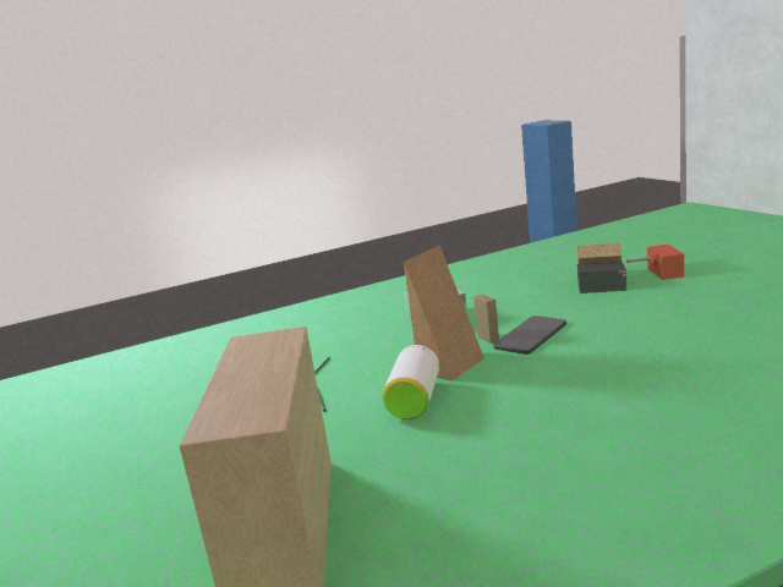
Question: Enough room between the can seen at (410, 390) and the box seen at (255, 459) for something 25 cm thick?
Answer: no

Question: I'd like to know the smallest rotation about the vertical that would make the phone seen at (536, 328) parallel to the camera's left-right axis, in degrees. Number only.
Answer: 51

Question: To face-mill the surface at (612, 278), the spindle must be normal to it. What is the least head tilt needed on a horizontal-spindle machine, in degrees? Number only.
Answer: 0

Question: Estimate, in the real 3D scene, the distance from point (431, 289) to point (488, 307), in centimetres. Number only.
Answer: 14

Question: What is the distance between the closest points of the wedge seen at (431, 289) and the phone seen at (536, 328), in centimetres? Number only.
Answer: 4

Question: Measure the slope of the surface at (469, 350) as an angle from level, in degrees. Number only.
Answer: 71

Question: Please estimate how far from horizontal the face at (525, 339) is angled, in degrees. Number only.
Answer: 0

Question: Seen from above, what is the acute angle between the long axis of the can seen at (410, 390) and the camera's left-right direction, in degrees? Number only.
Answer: 79

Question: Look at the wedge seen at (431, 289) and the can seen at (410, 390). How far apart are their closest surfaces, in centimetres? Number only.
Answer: 1

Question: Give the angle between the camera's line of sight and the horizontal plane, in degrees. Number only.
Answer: 18

